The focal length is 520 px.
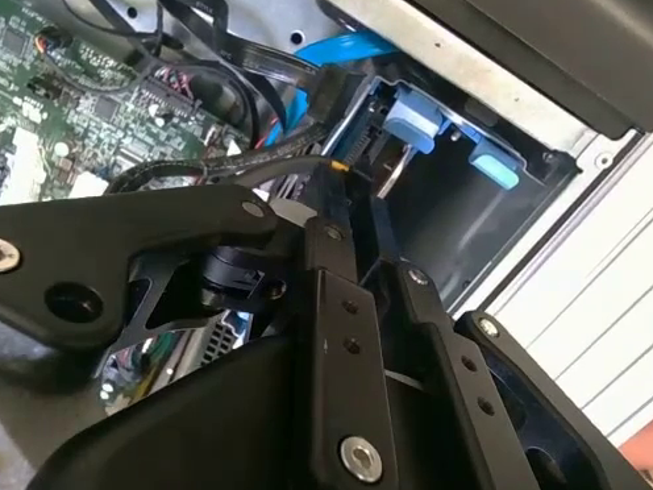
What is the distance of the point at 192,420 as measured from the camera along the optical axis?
0.229 ft

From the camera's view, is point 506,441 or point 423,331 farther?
point 423,331

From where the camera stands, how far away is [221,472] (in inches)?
2.59

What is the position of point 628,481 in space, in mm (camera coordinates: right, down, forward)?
(52, 41, 91)

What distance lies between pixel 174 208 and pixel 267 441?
0.158ft

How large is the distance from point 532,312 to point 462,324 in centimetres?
28.4

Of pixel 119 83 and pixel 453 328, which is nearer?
pixel 453 328

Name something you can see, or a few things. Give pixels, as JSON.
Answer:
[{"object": "blue disk wire", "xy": [341, 50]}]

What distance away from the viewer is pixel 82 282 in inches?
2.91

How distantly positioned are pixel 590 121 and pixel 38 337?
0.487 ft

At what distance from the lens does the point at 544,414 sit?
104mm

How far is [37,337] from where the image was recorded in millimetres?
65

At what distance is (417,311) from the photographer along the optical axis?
114mm

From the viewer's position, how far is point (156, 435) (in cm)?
6.6

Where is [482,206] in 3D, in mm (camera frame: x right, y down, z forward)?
(64, -16, 212)

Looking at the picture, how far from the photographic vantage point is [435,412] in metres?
0.091

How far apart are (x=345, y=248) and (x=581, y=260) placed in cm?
28.5

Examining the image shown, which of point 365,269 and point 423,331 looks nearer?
point 423,331
